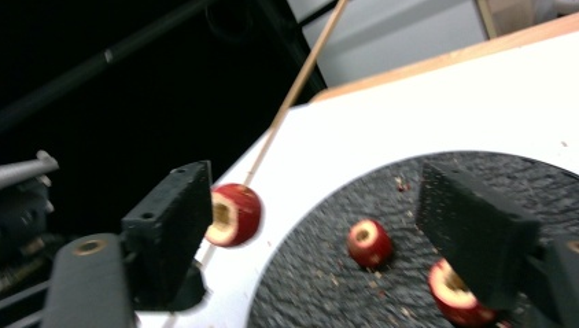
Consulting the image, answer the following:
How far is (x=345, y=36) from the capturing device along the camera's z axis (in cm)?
157.0

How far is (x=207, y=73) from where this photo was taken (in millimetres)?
1366

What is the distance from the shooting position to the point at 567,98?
0.731ft

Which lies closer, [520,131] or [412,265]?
[412,265]

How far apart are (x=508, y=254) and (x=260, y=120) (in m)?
1.484

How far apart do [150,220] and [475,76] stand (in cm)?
36.2

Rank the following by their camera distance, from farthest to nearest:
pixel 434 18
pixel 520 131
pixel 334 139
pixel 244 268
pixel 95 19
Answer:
pixel 434 18 → pixel 95 19 → pixel 334 139 → pixel 244 268 → pixel 520 131

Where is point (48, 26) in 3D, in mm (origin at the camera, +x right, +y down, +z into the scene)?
(-835, -476, 1020)

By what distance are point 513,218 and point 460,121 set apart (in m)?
0.244

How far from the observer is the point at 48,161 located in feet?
0.588

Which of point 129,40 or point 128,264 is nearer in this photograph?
point 128,264

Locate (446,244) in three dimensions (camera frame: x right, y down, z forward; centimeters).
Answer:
(4.6, 2.4, 8.6)

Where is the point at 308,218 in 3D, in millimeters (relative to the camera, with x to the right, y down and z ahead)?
(16, 47, 256)

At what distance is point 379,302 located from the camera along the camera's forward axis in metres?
0.173

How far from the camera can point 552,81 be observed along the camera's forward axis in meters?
0.246

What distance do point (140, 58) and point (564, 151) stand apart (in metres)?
1.338

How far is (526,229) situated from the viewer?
2.46 inches

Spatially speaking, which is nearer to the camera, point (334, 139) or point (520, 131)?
point (520, 131)

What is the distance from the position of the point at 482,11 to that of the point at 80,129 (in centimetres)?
162.6

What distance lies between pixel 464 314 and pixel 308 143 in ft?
1.108

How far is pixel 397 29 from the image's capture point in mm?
1411

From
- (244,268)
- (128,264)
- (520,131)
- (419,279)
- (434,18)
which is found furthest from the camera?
(434,18)

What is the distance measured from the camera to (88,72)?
1.061 meters
